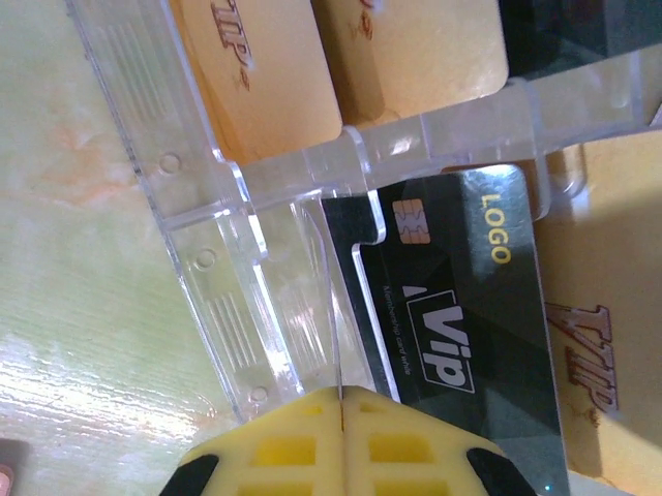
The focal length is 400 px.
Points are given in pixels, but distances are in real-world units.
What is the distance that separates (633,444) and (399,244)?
0.07 meters

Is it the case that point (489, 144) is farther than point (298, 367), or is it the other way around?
point (298, 367)

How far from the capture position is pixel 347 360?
177 mm

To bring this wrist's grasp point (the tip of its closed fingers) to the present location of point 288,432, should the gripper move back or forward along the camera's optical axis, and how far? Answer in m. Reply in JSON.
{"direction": "back", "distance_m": 0.022}

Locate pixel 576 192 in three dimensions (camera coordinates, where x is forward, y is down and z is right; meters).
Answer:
(0.078, -0.011, 0.047)

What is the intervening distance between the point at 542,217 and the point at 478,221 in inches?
0.49

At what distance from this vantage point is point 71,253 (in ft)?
0.46

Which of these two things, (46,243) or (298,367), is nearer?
(46,243)

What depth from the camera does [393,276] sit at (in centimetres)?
10.6

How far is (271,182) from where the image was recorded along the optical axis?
0.344 feet

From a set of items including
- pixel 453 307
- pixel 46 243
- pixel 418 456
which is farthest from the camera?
pixel 46 243

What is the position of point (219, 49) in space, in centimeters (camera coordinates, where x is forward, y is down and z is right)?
(9.9, -4.9, -2.8)

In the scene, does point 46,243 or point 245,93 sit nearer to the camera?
point 245,93

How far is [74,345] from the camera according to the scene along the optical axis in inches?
5.74

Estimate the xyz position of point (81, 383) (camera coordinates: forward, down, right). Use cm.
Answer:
(14.9, 5.1, -9.4)

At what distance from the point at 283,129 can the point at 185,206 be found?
0.221 ft

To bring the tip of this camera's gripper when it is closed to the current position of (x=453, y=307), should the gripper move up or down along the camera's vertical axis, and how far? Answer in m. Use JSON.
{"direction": "up", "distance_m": 0.022}

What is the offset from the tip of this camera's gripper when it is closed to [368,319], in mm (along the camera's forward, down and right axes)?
(23, -16, 8)

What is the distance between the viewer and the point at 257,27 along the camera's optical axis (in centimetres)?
8.9

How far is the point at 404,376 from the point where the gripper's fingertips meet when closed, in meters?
0.03

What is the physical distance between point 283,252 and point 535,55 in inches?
4.34

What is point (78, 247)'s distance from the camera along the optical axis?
0.14 metres

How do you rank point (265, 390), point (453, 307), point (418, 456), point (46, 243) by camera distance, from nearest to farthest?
1. point (418, 456)
2. point (453, 307)
3. point (46, 243)
4. point (265, 390)

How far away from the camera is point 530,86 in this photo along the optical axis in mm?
73

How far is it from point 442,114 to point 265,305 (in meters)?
0.11

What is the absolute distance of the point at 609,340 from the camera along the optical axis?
0.09 m

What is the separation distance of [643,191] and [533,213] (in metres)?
0.02
